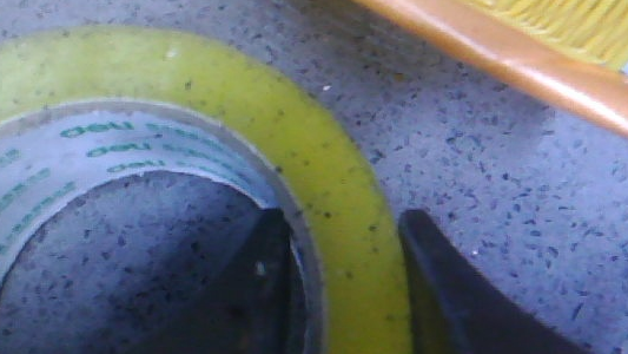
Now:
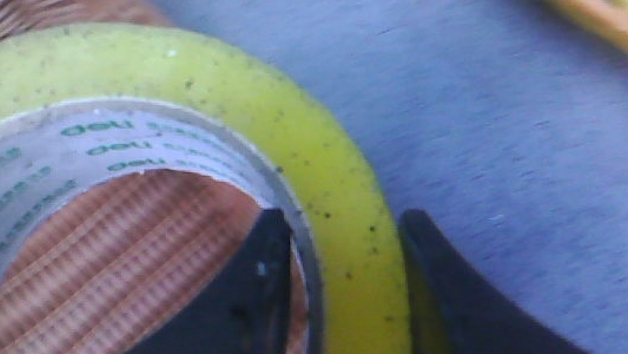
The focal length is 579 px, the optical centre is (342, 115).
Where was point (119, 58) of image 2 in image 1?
moved
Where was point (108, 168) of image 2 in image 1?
moved
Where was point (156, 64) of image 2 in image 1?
moved
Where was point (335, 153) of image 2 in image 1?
moved
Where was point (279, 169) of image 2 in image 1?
moved
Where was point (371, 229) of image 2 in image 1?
moved
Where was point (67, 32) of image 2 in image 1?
moved
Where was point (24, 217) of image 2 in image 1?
moved
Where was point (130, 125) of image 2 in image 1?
moved
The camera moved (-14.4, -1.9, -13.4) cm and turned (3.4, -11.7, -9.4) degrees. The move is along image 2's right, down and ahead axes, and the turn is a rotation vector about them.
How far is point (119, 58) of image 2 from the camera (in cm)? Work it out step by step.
In image 1: it moved, so can't triangulate
Depth ≈ 11.2 cm
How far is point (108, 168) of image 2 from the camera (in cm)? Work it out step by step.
In image 1: it moved, so can't triangulate
Depth ≈ 14.1 cm
